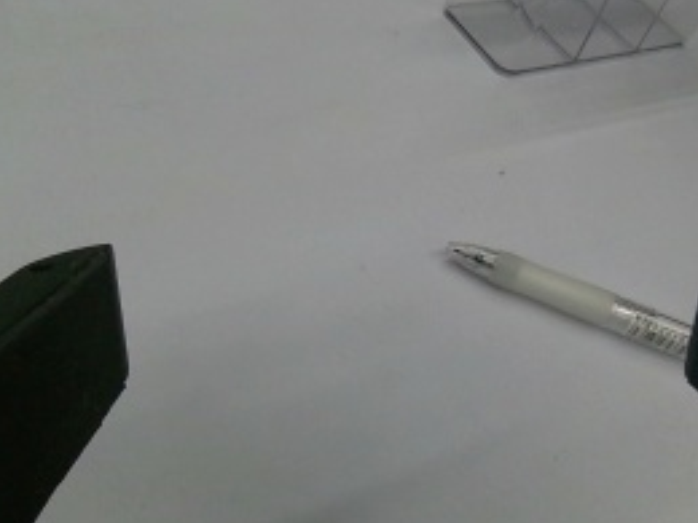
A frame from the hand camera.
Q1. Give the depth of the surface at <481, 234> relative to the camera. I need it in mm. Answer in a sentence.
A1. The camera sees the surface at <481, 234> at a depth of 206 millimetres.

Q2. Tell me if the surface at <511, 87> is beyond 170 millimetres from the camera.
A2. yes

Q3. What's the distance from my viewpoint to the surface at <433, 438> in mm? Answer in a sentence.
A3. The range from the camera to the surface at <433, 438> is 158 millimetres.

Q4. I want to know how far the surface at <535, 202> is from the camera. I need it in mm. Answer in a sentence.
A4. Looking through the camera, the surface at <535, 202> is about 220 millimetres away.

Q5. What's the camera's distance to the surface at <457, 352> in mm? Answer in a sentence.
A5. Seen from the camera, the surface at <457, 352> lies at a depth of 175 millimetres.

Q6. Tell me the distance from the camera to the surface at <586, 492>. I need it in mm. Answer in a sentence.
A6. The surface at <586, 492> is at a depth of 155 millimetres.

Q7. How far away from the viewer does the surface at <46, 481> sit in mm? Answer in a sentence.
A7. Measured from the camera, the surface at <46, 481> is 72 millimetres away.

